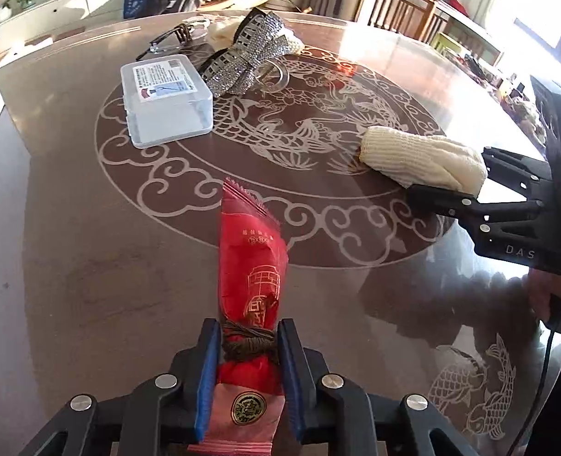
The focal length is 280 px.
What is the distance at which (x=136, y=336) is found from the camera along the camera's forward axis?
120 millimetres

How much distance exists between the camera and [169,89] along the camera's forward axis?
178 millimetres

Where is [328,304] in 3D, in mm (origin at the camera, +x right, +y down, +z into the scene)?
(27, 42, 153)

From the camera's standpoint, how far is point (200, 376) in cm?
7.5

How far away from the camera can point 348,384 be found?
0.074 meters

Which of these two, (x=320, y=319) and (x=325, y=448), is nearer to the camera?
(x=325, y=448)

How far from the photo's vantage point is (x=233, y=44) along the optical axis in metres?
0.223

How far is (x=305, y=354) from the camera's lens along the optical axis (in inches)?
3.69

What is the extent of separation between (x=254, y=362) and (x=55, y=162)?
0.206 metres

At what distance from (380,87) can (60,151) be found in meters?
0.370

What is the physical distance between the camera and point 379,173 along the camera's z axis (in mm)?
225

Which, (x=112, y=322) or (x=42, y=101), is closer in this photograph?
(x=112, y=322)

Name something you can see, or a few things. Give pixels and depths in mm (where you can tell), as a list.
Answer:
- glove (422, 158): 188 mm
- clear plastic box (164, 97)
- red snack packet (252, 286): 112 mm

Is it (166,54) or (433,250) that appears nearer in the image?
(433,250)

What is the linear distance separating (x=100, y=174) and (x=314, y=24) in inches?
20.36

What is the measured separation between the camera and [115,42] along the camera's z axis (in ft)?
0.982

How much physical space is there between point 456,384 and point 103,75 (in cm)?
42.9

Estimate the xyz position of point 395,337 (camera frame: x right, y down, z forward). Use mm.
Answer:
(70, 62, 151)
